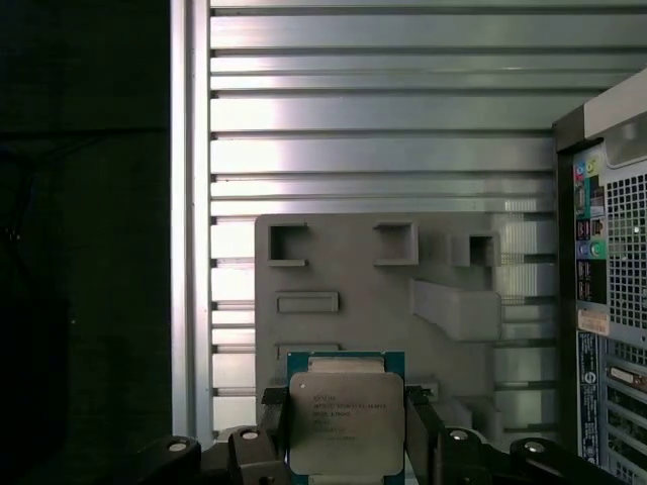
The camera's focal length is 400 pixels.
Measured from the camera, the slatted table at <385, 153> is 37.8 cm away.
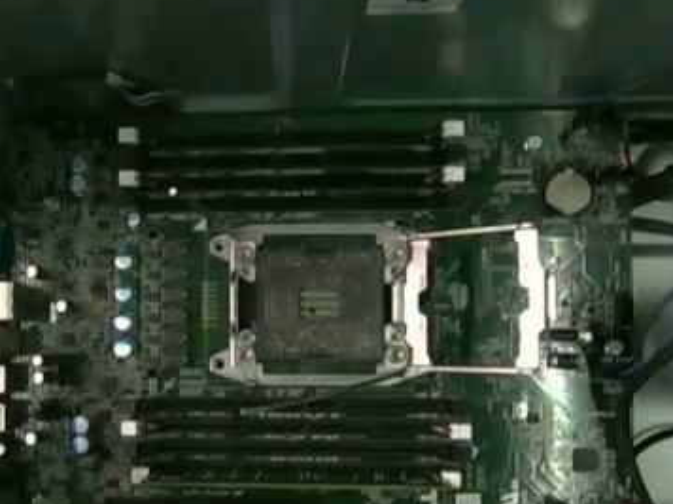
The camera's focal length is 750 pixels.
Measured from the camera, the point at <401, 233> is 35.6 cm away.
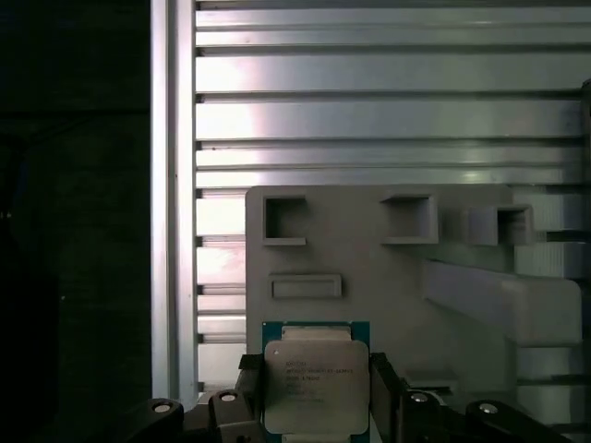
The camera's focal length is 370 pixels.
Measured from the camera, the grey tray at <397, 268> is 29.5 cm away.
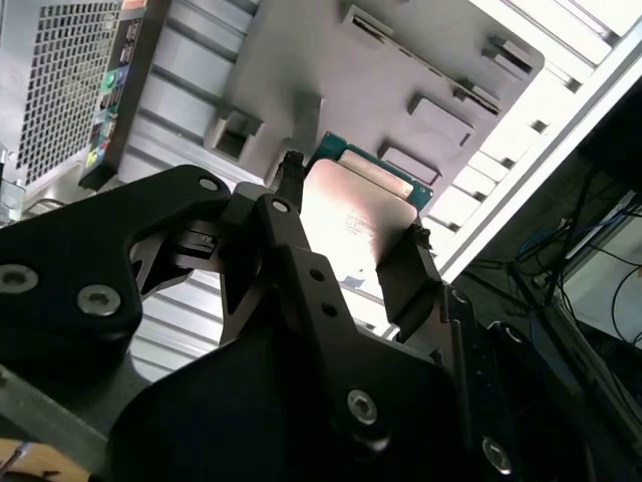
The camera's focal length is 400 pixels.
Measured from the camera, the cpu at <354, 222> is 14.4 cm away.
